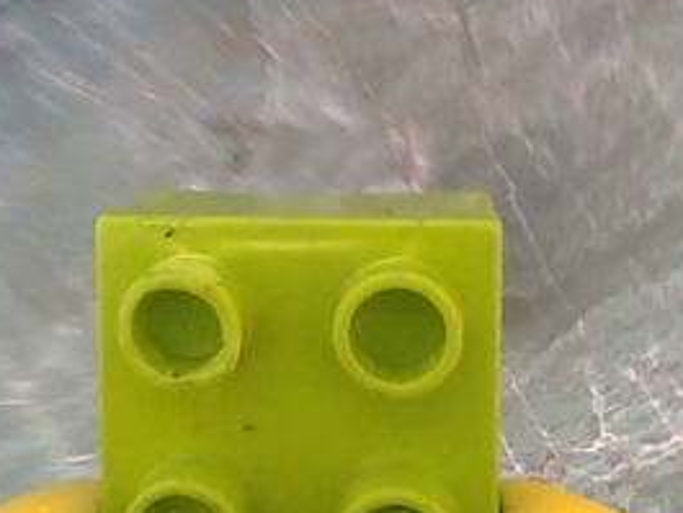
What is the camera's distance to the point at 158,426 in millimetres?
80

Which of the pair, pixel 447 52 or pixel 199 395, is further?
pixel 447 52

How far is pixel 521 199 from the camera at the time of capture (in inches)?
6.03

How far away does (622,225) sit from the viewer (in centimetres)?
15.2

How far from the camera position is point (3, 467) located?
0.547 ft

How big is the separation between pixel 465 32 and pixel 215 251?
0.285ft

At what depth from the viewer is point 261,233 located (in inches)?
3.07

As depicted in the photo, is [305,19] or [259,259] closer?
[259,259]

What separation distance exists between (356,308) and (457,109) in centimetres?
8.4

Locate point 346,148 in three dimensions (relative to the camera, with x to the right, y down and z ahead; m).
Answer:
(0.001, -0.017, 0.156)

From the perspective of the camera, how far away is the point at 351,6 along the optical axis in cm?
15.5

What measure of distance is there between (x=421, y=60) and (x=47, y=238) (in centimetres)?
6.7

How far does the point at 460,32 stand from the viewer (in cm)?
15.3

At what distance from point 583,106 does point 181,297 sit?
0.299 ft

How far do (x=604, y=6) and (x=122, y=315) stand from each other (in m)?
0.10

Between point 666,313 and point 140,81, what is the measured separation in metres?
0.09

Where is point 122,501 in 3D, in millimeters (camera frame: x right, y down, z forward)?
(-17, 19, 81)

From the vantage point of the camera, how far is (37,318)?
164 millimetres

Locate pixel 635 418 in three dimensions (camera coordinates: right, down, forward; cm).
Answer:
(4.3, 2.4, 15.3)

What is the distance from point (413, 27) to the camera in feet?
0.50

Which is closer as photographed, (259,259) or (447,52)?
(259,259)
